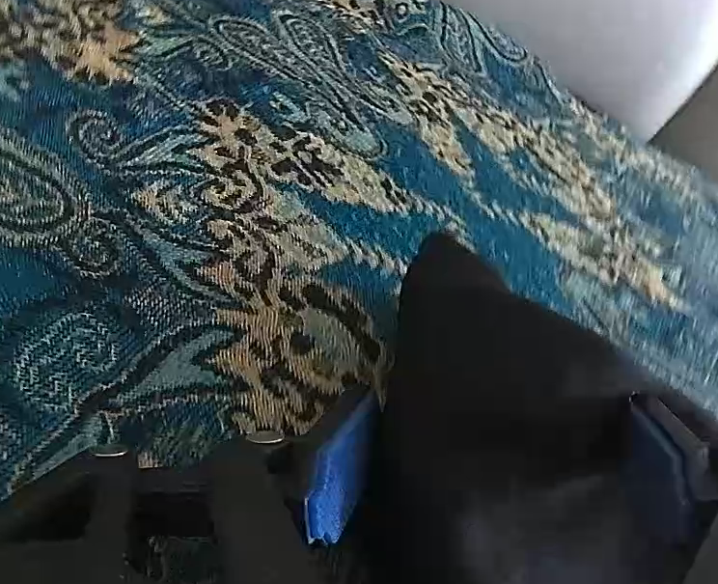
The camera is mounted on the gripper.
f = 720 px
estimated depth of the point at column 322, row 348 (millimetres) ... 186
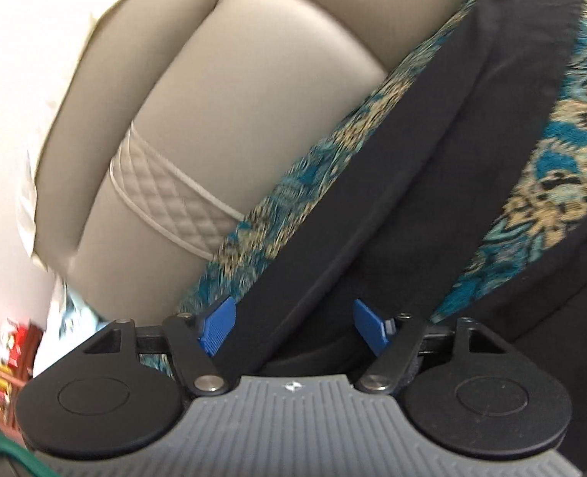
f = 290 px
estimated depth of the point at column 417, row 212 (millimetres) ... 156
